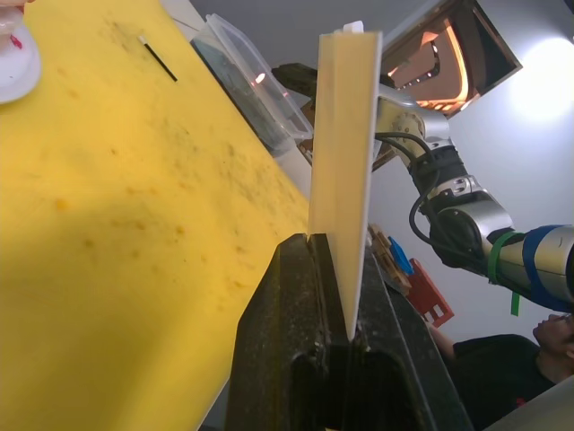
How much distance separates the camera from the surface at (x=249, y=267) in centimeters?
26.8 centimeters

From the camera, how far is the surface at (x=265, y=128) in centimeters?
47.0 centimeters

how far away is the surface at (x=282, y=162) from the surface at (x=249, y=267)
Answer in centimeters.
30.9 centimeters

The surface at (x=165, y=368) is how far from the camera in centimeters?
16.0 centimeters

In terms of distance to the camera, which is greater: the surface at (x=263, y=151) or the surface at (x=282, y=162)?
the surface at (x=282, y=162)

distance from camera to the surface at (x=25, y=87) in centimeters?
17.4 centimeters

